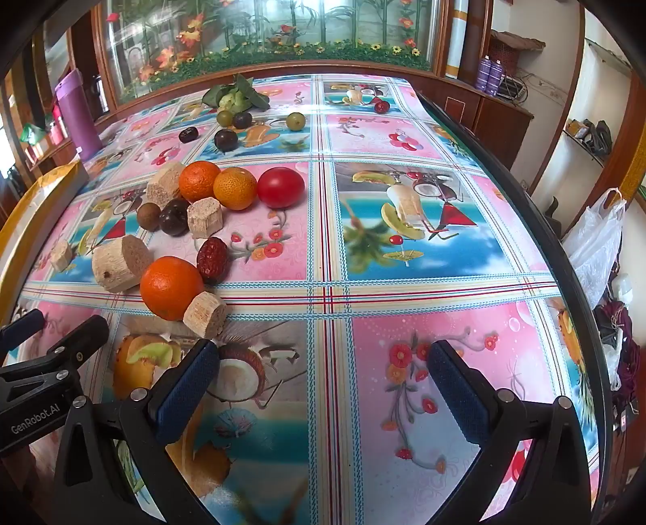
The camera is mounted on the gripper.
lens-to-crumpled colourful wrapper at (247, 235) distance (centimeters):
can't see any crumpled colourful wrapper
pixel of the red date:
(213, 259)
